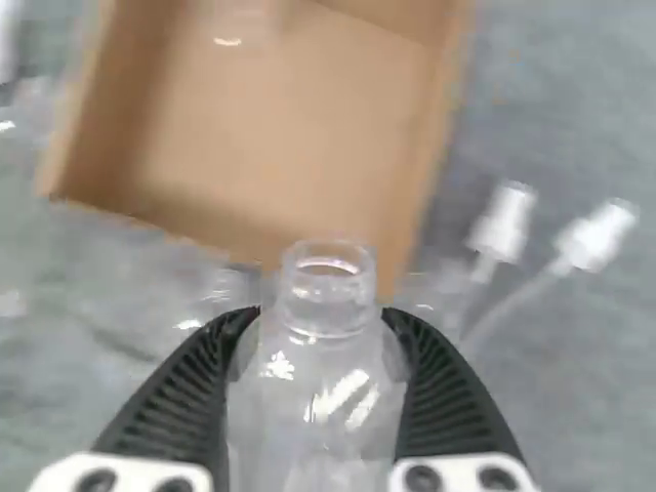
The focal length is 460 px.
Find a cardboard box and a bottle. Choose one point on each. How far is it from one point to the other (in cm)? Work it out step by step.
Cardboard box: pixel (244, 151), depth ≈ 27.8 cm
Bottle: pixel (318, 374), depth ≈ 11.7 cm
Gap in the image plane ≈ 10.3 cm
Depth gap = 27.8 − 11.7 = 16.1 cm
Distance = √(gap in the image plane² + depth gap²) = √(10.3² + 16.1²) = 19.1 cm
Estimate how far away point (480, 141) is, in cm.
28.9
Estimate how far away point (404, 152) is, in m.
0.288
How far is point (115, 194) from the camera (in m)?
0.263
